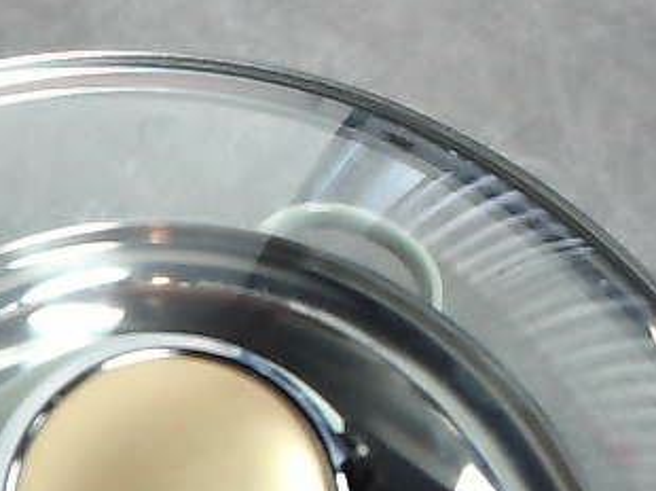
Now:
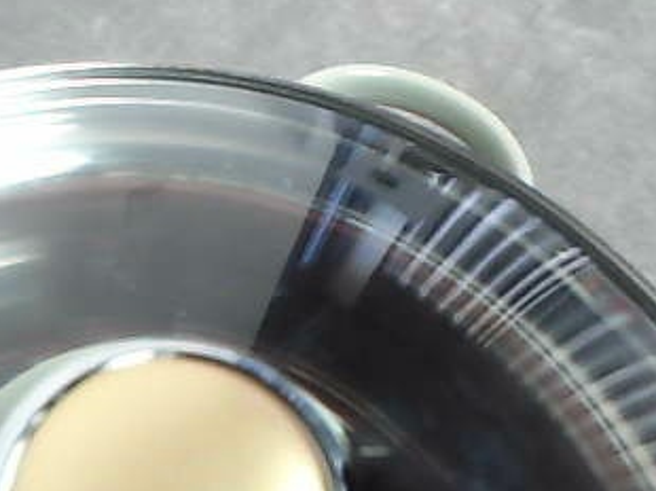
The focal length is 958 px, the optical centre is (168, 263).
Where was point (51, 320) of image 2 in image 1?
hidden
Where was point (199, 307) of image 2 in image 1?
hidden
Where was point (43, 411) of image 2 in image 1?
moved
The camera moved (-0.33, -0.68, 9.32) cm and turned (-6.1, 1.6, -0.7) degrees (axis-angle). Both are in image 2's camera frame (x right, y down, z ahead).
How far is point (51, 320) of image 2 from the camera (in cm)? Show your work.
In image 1: hidden, so can't triangulate
Depth by eye ≈ 22.8 cm
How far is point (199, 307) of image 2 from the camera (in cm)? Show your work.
In image 1: hidden, so can't triangulate
Depth by eye ≈ 22.8 cm
